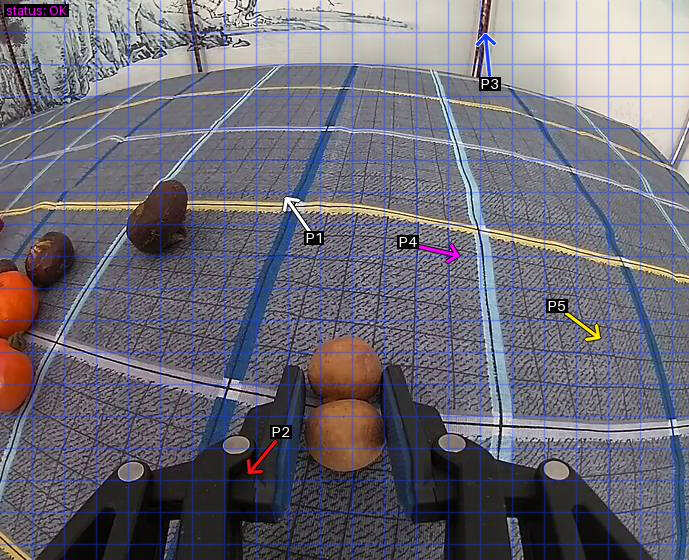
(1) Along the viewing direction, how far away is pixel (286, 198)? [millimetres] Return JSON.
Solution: {"answer_mm": 200}
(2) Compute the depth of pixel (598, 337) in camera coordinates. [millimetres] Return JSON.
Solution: {"answer_mm": 135}
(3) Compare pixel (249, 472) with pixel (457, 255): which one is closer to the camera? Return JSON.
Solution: {"answer": "pixel (249, 472)"}
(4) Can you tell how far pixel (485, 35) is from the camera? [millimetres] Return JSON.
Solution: {"answer_mm": 420}
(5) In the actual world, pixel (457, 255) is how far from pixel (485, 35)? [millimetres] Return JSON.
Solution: {"answer_mm": 476}
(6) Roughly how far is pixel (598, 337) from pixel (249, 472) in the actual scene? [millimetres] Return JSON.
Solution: {"answer_mm": 159}
